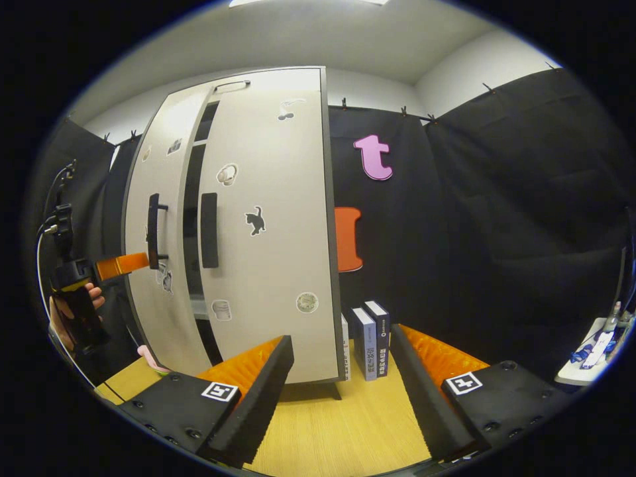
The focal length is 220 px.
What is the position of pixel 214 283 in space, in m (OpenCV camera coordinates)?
(-0.221, 0.105, 0.401)

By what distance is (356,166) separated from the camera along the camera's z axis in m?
1.03

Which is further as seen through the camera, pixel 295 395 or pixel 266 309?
pixel 295 395

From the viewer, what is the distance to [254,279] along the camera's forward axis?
41.2 cm

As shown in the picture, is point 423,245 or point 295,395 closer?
point 295,395

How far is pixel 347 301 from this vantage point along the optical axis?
38.83 inches

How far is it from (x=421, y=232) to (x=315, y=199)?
2.695ft

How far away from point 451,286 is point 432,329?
0.32 metres

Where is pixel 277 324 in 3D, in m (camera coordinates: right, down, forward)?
(-0.089, 0.208, 0.414)

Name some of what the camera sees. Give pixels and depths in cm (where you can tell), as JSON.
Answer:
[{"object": "books", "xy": [370, 342], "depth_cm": 60.4}, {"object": "desk", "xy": [339, 437]}]

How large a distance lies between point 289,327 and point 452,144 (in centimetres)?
133.4

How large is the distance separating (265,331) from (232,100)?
663 millimetres

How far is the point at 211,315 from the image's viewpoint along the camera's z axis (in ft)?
1.30

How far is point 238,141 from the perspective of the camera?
0.42 metres

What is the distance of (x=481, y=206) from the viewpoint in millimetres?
837

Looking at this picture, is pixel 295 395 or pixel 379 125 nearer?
pixel 295 395

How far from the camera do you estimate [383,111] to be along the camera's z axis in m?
1.10

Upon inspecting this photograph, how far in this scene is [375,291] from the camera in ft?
3.29
